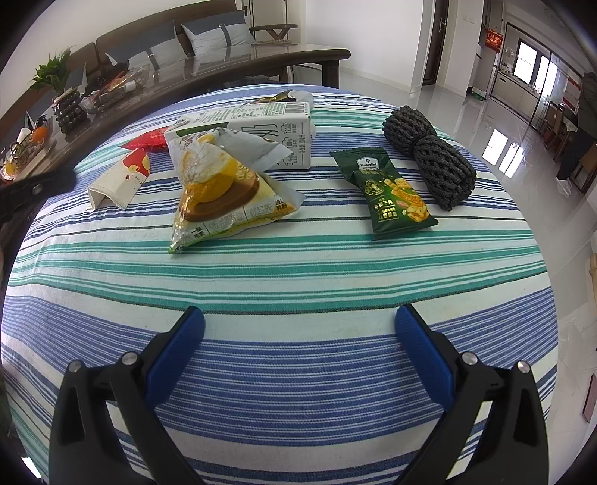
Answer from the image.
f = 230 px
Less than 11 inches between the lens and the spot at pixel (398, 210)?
yes
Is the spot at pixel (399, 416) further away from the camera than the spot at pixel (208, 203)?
no
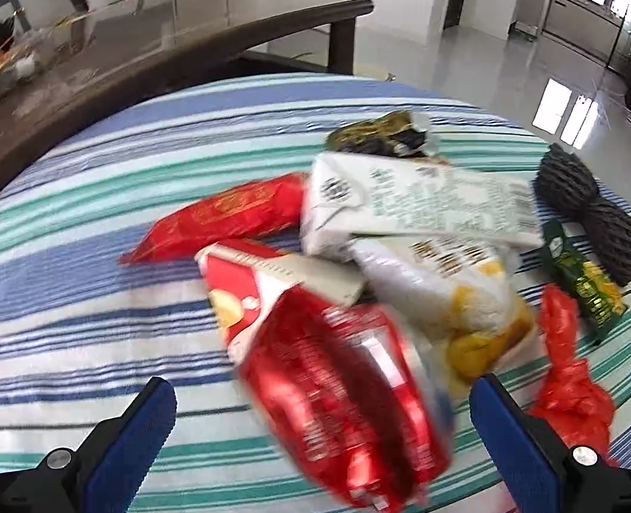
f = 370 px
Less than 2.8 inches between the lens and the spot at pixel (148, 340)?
no
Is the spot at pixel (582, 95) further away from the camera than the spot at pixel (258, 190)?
yes
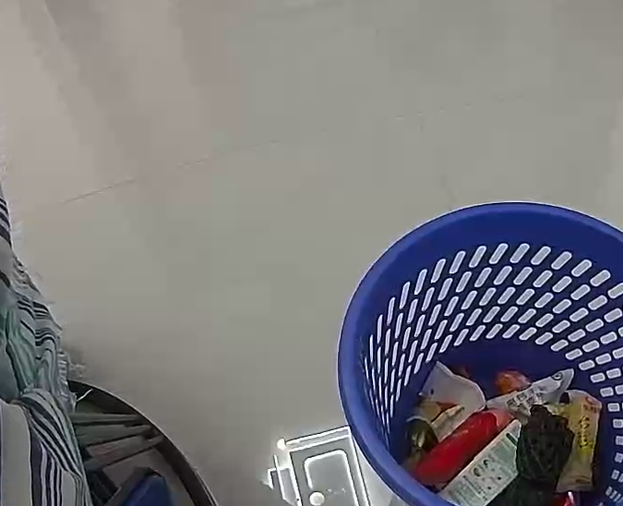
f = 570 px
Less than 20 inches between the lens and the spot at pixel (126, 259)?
no
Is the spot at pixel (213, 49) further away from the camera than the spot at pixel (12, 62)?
no
